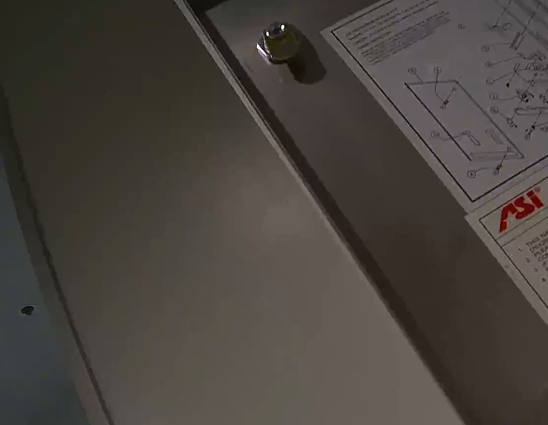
What depth does the camera see the spot at pixel (276,221) at? A rough figure will do.
Answer:
27 inches
The spot at pixel (437,194) is it farther from camera than the spot at pixel (73,144)? Yes or no?
Answer:
no
what is distance of the spot at pixel (37,238) to the camera
A rough figure will do.
Answer:
34 inches
Which has the larger distance to the camera, the spot at pixel (348,309) or the spot at pixel (69,150)?
Answer:
the spot at pixel (69,150)
Measure the straight-line distance from the spot at pixel (37,238) to the spot at pixel (437,194). A rough figure will do.
Answer:
32 inches
